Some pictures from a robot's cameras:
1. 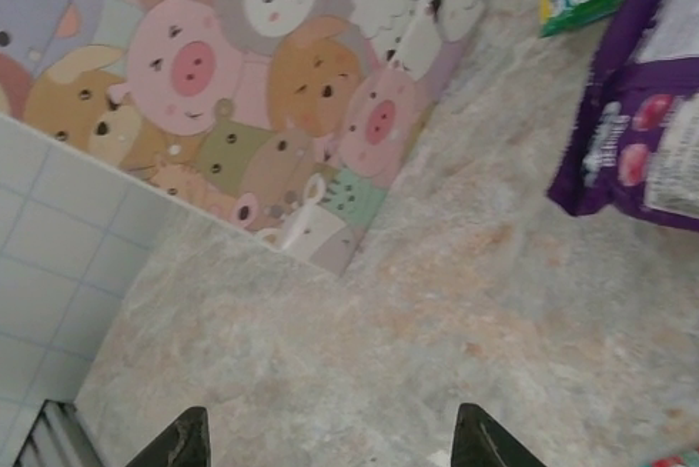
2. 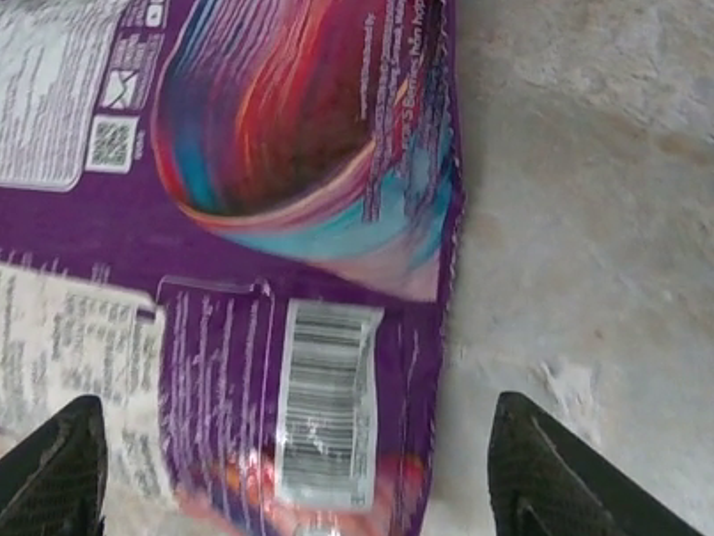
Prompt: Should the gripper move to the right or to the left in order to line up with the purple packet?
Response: left

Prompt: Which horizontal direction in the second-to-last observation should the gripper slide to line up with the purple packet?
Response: right

